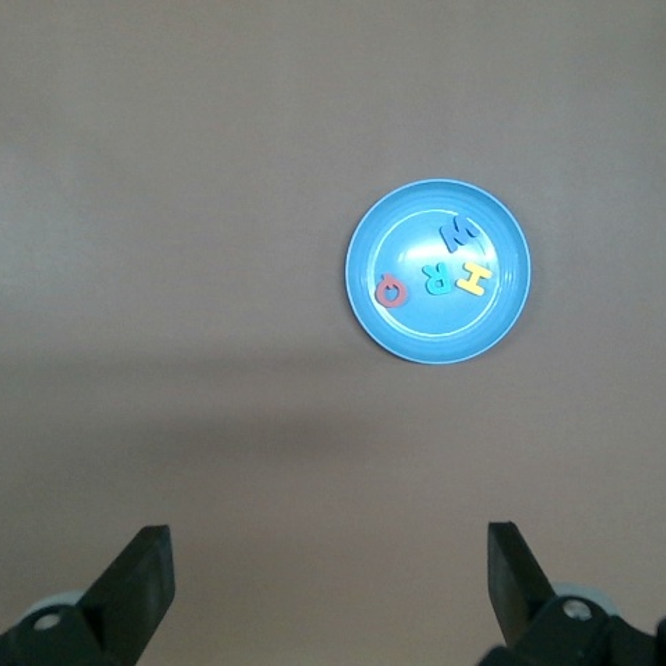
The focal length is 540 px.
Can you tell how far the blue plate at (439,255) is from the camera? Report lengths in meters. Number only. 0.585
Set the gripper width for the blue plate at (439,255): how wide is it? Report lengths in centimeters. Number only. 19.6
